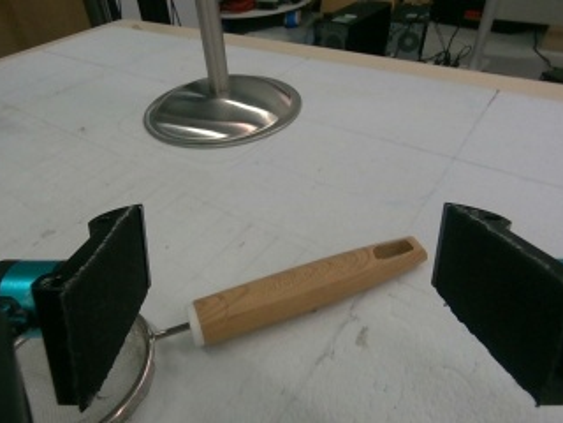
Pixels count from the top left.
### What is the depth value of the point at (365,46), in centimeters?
About 173.0 cm.

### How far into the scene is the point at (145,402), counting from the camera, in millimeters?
About 154 mm.

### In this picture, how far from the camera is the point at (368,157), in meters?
About 0.285 m.

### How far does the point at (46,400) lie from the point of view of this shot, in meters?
About 0.154 m.

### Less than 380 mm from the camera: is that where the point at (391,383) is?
Yes.

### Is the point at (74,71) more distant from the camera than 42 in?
No.

